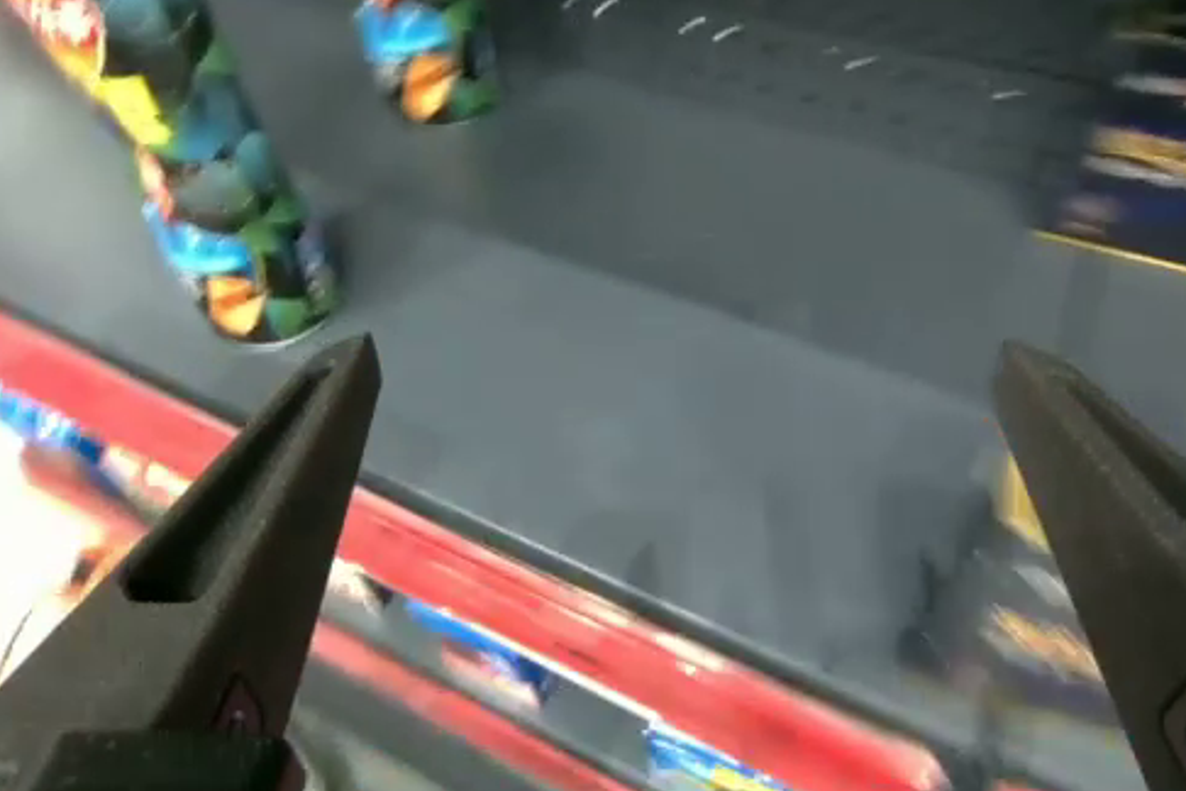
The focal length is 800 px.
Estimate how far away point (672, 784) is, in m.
0.597
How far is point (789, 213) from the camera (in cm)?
39.3
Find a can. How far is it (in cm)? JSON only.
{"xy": [423, 30], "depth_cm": 41.4}
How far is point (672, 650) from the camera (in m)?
0.286
